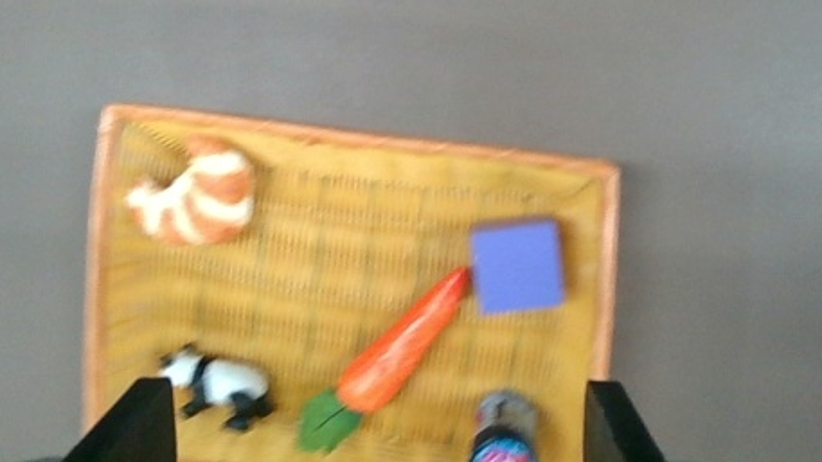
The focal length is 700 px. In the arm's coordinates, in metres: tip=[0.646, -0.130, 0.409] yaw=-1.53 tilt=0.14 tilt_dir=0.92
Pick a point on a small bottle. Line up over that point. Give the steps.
Small bottle: pixel (502, 461)
Spot straight below the gripper: (464, 233)
Offset right in the image ~ 0.029 m
Offset up in the image ~ -0.151 m
Image right, in the arm's axes = (cos(yaw), sin(yaw)) = (cos(-1.53), sin(-1.53)) = (0.041, -0.999)
Image up, in the arm's axes = (-sin(yaw), cos(yaw)) = (0.999, 0.041)
Move = offset right * image right + offset up * image up = 0.029 * (0.041, -0.999) + (-0.151) * (0.999, 0.041) = (-0.150, -0.035) m
Target = tip + move = (0.646, -0.130) + (-0.150, -0.035) = (0.496, -0.165) m
Distance to move = sqrt((-0.150)**2 + (-0.035)**2) = 0.154 m
Lined up before the move (within 0.02 m)? 0.154 >= 0.02, so no
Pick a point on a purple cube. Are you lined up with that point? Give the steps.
Purple cube: pixel (518, 275)
Spot straight below the gripper: (464, 233)
Offset right in the image ~ 0.042 m
Offset up in the image ~ -0.024 m
Image right, in the arm's axes = (cos(yaw), sin(yaw)) = (cos(-1.53), sin(-1.53)) = (0.041, -0.999)
Image up, in the arm's axes = (-sin(yaw), cos(yaw)) = (0.999, 0.041)
Move = offset right * image right + offset up * image up = 0.042 * (0.041, -0.999) + (-0.024) * (0.999, 0.041) = (-0.022, -0.043) m
Target = tip + move = (0.646, -0.130) + (-0.022, -0.043) = (0.624, -0.173) m
Distance to move = sqrt((-0.022)**2 + (-0.043)**2) = 0.048 m
Lined up (within 0.02 m)? 0.048 >= 0.02, so no
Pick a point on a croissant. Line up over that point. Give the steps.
Croissant: pixel (204, 205)
Spot straight below the gripper: (464, 233)
Offset right in the image ~ -0.200 m
Offset up in the image ~ 0.027 m
Image right, in the arm's axes = (cos(yaw), sin(yaw)) = (cos(-1.53), sin(-1.53)) = (0.041, -0.999)
Image up, in the arm's axes = (-sin(yaw), cos(yaw)) = (0.999, 0.041)
Move = offset right * image right + offset up * image up = -0.200 * (0.041, -0.999) + 0.027 * (0.999, 0.041) = (0.019, 0.201) m
Target = tip + move = (0.646, -0.130) + (0.019, 0.201) = (0.665, 0.071) m
Distance to move = sqrt(0.019**2 + 0.201**2) = 0.202 m
Lined up before the move (within 0.02 m)? 0.202 >= 0.02, so no
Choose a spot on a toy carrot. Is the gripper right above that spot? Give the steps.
Toy carrot: pixel (384, 367)
Spot straight below the gripper: (464, 233)
Offset right in the image ~ -0.062 m
Offset up in the image ~ -0.101 m
Image right, in the arm's axes = (cos(yaw), sin(yaw)) = (cos(-1.53), sin(-1.53)) = (0.041, -0.999)
Image up, in the arm's axes = (-sin(yaw), cos(yaw)) = (0.999, 0.041)
Move = offset right * image right + offset up * image up = -0.062 * (0.041, -0.999) + (-0.101) * (0.999, 0.041) = (-0.103, 0.058) m
Target = tip + move = (0.646, -0.130) + (-0.103, 0.058) = (0.543, -0.072) m
Distance to move = sqrt((-0.103)**2 + 0.058**2) = 0.118 m
Lined up (within 0.02 m)? 0.118 >= 0.02, so no
